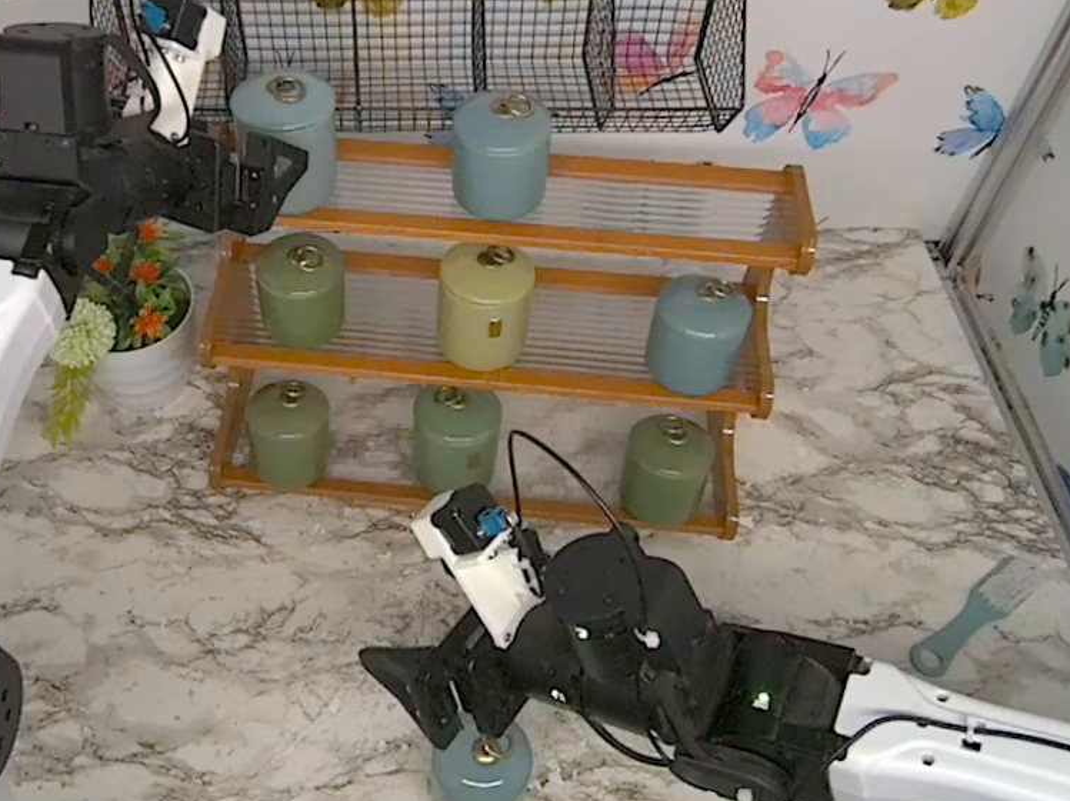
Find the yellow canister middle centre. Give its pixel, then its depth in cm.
(485, 286), 88.1 cm
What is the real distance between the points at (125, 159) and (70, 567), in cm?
46.6
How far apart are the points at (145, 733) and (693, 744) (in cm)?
50.5
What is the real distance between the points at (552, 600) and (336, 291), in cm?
42.3
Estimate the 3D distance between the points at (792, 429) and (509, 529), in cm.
58.2
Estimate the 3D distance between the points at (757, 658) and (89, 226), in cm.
43.8
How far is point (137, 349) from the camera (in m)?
1.006
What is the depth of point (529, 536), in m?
0.709
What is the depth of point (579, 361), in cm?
95.8
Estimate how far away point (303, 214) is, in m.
0.853
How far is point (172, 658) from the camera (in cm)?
92.8
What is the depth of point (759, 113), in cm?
113.7
